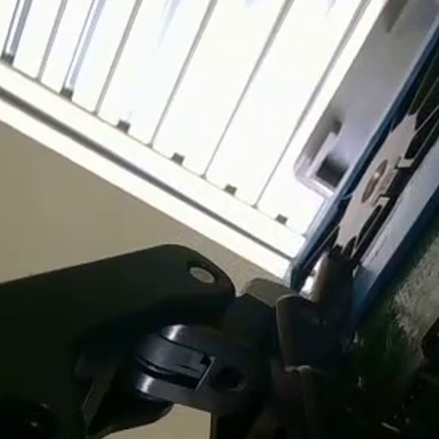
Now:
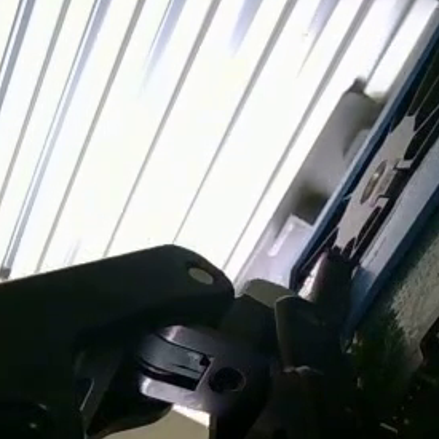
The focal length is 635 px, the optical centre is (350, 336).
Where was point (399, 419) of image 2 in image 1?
on the gripper
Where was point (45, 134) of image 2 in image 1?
out of view
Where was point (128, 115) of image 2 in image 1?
out of view
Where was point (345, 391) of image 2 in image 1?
on the gripper
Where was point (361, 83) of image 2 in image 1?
out of view
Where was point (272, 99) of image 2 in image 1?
out of view
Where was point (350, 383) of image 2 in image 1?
on the gripper
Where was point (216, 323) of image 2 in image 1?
on the gripper
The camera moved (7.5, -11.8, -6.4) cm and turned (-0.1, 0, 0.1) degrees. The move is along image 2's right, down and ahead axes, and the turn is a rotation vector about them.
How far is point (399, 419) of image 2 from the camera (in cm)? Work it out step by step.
Same point in image 1: it moves with the camera, so can't triangulate
Estimated depth ≈ 10.7 cm
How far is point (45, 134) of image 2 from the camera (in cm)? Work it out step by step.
Same point in image 1: out of view, so can't triangulate
Estimated depth ≈ 43.4 cm
